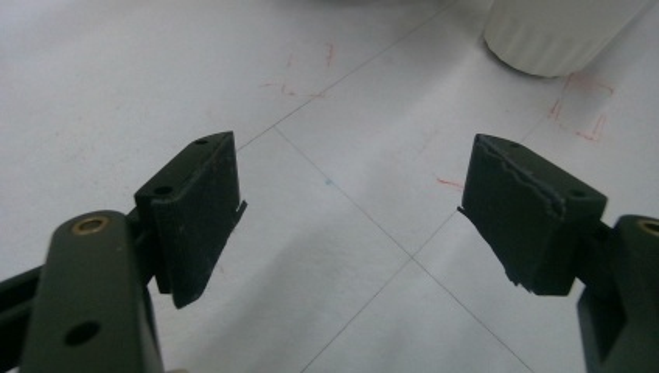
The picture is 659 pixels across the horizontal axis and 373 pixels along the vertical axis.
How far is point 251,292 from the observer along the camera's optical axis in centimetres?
13.1

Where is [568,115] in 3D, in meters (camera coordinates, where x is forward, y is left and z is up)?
(0.177, -0.128, 0.037)

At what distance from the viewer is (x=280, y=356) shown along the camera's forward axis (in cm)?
12.1

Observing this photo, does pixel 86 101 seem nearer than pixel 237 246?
No

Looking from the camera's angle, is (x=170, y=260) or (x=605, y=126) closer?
(x=170, y=260)

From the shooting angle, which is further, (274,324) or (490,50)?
(490,50)

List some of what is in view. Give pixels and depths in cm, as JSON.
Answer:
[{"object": "white cup", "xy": [554, 34], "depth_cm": 16.3}]

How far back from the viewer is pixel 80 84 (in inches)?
7.09

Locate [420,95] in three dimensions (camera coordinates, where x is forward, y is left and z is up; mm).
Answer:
(183, -50, 49)

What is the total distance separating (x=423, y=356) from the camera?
122 millimetres

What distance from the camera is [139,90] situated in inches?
7.05

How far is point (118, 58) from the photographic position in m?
0.191

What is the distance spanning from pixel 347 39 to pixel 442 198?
0.112 m

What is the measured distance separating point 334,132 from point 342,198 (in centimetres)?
3.7

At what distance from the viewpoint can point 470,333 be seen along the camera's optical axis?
12.6 cm

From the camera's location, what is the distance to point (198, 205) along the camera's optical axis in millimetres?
81

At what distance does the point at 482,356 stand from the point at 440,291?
2.6 centimetres
